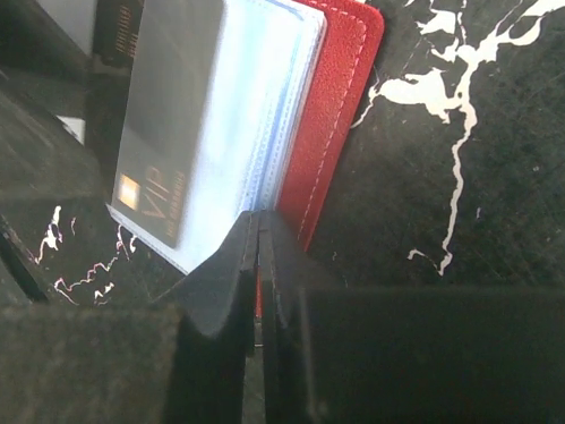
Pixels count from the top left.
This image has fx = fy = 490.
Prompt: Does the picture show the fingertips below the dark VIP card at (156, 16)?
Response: yes

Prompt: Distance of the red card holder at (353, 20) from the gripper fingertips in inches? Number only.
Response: 2.5

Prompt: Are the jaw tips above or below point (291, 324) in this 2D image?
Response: above

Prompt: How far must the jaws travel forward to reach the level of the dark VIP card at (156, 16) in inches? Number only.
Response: 1.9

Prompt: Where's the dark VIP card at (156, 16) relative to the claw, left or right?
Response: left

